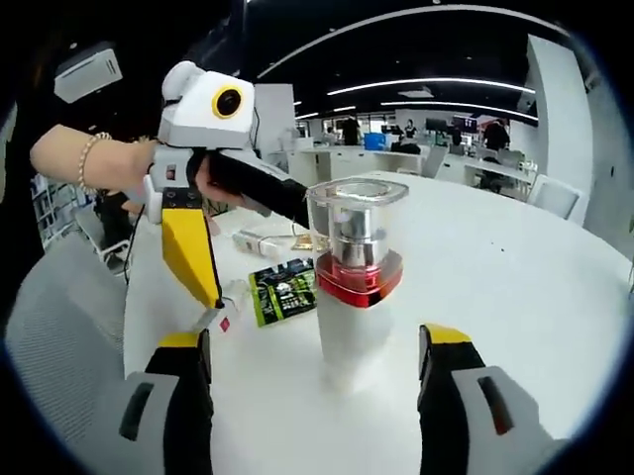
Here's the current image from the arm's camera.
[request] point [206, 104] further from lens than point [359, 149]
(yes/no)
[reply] no
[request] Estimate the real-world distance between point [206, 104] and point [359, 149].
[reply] about 2.94m
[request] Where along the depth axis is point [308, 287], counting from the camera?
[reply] about 0.28m
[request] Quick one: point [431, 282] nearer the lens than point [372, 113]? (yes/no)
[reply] yes
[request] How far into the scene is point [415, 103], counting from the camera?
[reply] about 4.57m
